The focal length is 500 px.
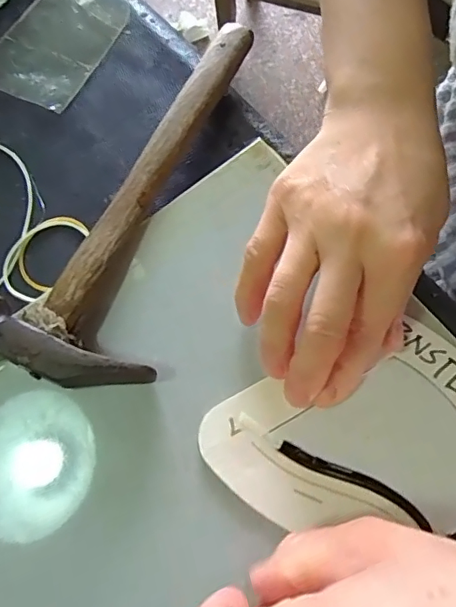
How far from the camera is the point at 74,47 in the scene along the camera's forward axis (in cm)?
33.0

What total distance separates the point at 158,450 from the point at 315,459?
71mm

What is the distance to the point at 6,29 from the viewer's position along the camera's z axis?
33.4 cm

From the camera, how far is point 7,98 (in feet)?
1.05

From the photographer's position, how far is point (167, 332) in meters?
0.26

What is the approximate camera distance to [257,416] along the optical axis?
245 millimetres

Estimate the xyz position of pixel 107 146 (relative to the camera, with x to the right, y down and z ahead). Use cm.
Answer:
(-7.6, -10.1, 30.8)

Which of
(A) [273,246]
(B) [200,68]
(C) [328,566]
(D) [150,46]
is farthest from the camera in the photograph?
(D) [150,46]

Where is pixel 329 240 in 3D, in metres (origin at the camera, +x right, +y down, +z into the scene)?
(0.042, -0.027, 0.205)

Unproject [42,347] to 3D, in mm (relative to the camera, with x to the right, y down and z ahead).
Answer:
(-83, 17, 238)

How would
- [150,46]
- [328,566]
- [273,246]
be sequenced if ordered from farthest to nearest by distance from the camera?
1. [150,46]
2. [273,246]
3. [328,566]

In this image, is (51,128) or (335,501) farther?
(51,128)

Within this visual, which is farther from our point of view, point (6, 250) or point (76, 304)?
point (6, 250)

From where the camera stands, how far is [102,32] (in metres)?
0.33

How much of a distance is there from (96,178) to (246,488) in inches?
7.47

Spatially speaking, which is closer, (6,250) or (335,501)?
(335,501)

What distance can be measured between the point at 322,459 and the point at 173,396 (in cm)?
7.4

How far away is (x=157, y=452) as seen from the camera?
0.819 ft

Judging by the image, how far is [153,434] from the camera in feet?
0.82

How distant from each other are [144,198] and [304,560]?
0.18 meters

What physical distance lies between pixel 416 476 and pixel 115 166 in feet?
0.75

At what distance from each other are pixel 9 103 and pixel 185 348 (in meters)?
0.21

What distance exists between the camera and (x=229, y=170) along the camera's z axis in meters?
0.28
